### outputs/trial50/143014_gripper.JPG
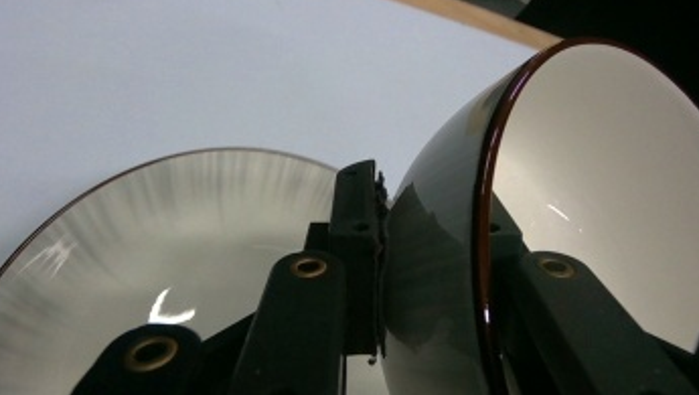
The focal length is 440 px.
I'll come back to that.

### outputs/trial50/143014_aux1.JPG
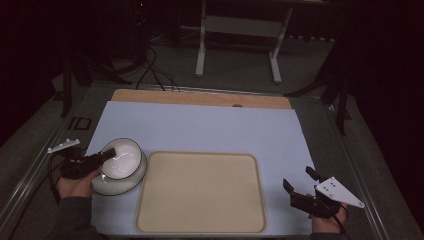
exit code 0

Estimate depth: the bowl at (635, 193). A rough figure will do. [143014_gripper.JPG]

Around 16 centimetres

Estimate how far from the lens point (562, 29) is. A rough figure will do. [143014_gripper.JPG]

Around 139 centimetres

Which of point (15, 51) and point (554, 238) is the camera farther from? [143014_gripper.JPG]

Point (15, 51)

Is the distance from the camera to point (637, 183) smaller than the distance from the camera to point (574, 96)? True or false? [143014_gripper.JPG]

False

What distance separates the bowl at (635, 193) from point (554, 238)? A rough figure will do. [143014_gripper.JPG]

Around 3 centimetres

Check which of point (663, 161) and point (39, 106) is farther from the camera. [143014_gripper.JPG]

Point (39, 106)

